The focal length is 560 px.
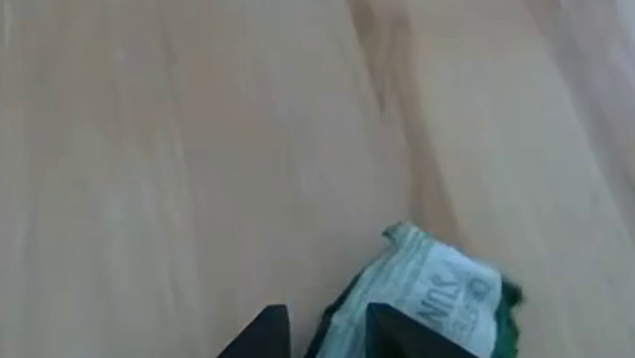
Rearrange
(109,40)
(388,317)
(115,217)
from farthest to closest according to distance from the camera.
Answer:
1. (109,40)
2. (115,217)
3. (388,317)

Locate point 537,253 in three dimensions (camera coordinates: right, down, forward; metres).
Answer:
(0.048, 0.017, 0.127)

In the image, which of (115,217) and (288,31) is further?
(288,31)

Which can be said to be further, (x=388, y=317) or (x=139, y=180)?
(x=139, y=180)

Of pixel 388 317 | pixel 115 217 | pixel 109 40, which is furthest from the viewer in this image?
pixel 109 40

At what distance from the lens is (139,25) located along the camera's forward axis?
0.144 meters

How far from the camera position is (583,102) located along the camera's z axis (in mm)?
146

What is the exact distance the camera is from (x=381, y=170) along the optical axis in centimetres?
13.2

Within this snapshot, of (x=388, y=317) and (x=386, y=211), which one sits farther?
(x=386, y=211)

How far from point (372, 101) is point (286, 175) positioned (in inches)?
1.16

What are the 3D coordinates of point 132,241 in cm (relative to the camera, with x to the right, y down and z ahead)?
(-4.0, 1.4, 11.9)

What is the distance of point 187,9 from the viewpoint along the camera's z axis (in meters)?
0.148

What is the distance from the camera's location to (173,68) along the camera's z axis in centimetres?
13.9

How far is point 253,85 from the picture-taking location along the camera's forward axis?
0.139 m

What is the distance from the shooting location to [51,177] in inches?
4.84

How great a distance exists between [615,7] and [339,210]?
0.098 metres

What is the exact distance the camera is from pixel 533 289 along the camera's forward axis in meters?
0.123

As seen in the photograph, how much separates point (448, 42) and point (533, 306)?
2.75 inches

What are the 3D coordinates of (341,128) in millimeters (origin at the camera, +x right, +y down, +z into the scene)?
(5, -12, 136)

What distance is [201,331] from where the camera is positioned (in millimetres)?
112

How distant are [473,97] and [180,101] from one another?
72 millimetres

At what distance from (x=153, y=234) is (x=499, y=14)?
10.7 centimetres

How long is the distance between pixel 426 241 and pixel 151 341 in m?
0.060
